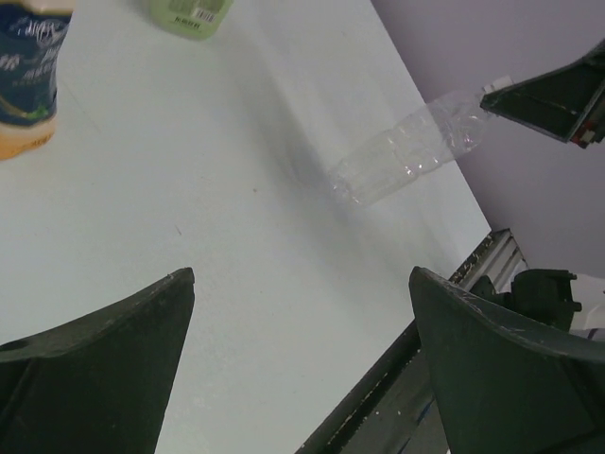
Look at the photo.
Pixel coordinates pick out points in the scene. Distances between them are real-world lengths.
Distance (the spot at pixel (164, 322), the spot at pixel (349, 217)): 0.403 meters
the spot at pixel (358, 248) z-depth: 0.496 meters
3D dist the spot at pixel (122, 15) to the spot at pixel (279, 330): 0.368 meters
